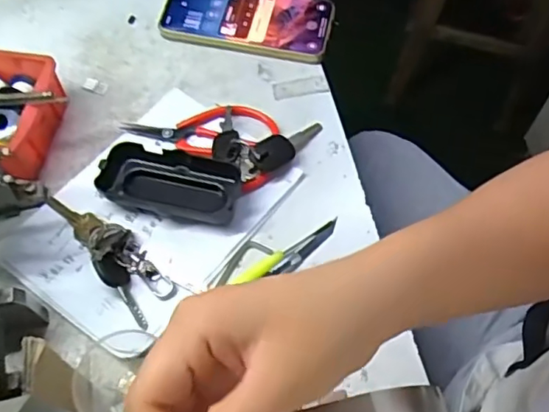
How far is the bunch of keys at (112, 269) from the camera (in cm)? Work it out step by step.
Endpoints: (45, 197), (148, 324)
Actual size ≈ 12.7 cm
Size in pixels = √((148 - 45)² + (324 - 197)²) = 164 px
Focal length ≈ 570 px
Distance from the camera = focal length · actual size / size in pixels = 570 · 12.7 / 164 = 44.1 cm
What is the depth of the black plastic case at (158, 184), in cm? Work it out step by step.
Endpoints: (98, 166), (239, 197)
Actual size ≈ 11.8 cm
Size in pixels = √((239 - 98)² + (197 - 166)²) = 144 px
Distance from the camera = focal length · actual size / size in pixels = 570 · 11.8 / 144 = 46.7 cm
